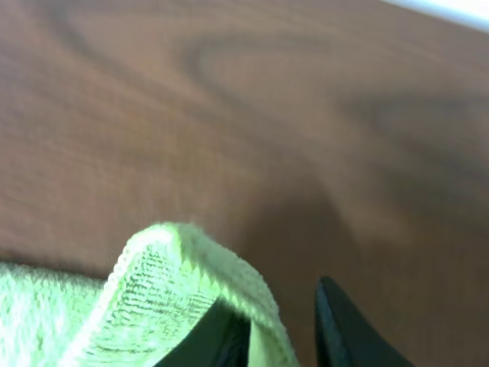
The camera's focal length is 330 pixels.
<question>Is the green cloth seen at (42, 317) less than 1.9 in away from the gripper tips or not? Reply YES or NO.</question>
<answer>NO</answer>
